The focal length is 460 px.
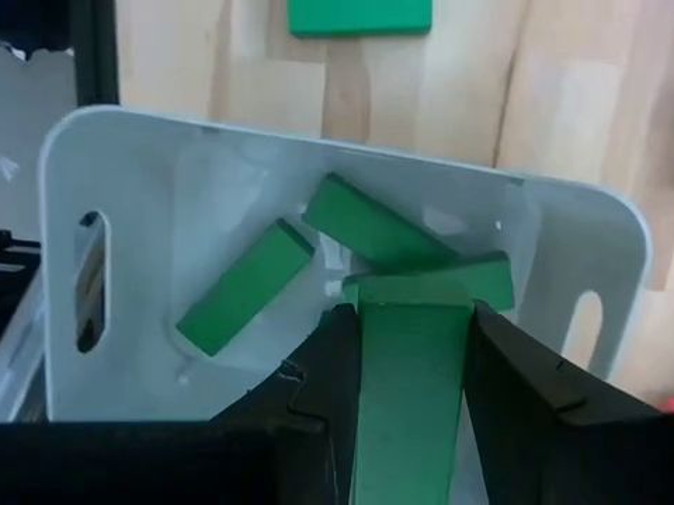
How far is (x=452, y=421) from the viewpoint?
98 millimetres

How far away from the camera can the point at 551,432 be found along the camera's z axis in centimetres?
6.0

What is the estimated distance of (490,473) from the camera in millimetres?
82

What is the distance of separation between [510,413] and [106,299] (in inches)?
6.76

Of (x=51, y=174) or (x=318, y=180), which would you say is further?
(x=318, y=180)

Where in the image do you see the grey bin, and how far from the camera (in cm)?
(566, 253), 18.6 cm

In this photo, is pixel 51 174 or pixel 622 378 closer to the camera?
pixel 51 174

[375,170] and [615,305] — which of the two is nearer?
[615,305]

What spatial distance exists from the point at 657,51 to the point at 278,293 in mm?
207

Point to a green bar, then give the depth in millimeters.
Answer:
(410, 379), 96 millimeters

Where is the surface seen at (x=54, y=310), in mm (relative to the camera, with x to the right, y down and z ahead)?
(-97, 20, 165)

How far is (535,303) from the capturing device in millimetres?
206

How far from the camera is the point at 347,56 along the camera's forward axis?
20.5 cm

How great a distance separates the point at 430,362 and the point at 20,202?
1369 millimetres

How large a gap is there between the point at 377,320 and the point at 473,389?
0.93 inches

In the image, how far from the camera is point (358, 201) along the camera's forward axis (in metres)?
0.205

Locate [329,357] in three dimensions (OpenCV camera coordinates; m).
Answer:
(-0.001, 0.017, 0.077)

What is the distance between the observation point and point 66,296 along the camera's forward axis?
0.169 meters

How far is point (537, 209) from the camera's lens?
0.209 metres
